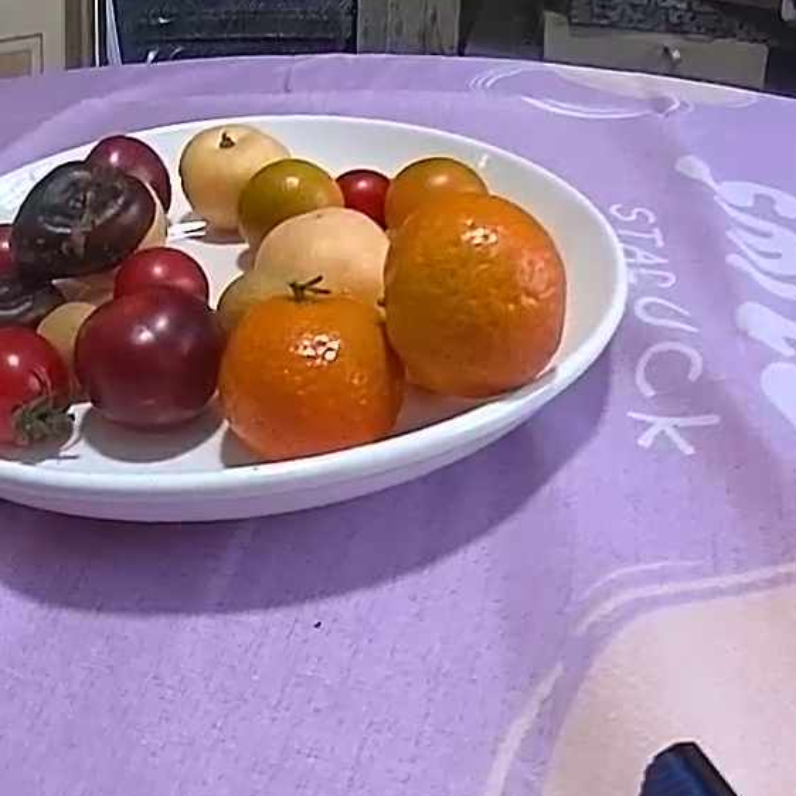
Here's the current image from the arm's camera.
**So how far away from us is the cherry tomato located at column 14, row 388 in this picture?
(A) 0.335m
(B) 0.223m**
(B) 0.223m

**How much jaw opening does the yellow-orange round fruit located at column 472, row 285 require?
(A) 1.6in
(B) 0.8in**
(A) 1.6in

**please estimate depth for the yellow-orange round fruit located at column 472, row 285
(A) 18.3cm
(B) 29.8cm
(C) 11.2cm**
(A) 18.3cm

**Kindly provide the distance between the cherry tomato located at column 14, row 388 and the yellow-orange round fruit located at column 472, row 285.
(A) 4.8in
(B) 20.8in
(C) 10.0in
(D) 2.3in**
(A) 4.8in

